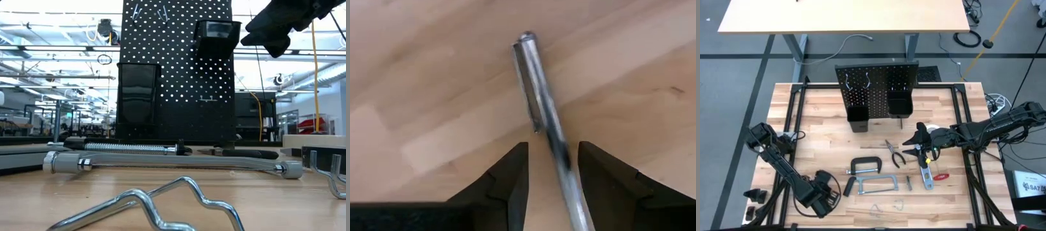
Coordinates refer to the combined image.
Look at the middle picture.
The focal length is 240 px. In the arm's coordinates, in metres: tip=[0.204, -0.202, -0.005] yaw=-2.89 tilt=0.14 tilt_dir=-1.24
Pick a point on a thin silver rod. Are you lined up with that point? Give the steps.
Thin silver rod: pixel (540, 103)
Going straight down, the gripper lands at: (553, 152)
Offset right in the image: about -0.006 m
Offset up in the image: about 0.023 m
Image right, in the arm's axes = (cos(yaw), sin(yaw)) = (cos(-2.89), sin(-2.89)) = (-0.969, -0.249)
Image up, in the arm's axes = (-sin(yaw), cos(yaw)) = (0.249, -0.969)
Move = offset right * image right + offset up * image up = -0.006 * (-0.969, -0.249) + 0.023 * (0.249, -0.969) = (0.012, -0.021) m
Goal = tip + move = (0.204, -0.202) + (0.012, -0.021) = (0.216, -0.223) m
Distance to move = sqrt(0.012^2 + (-0.021)^2) = 0.024 m
Lined up (within 0.02 m)? 0.024 >= 0.02, so no
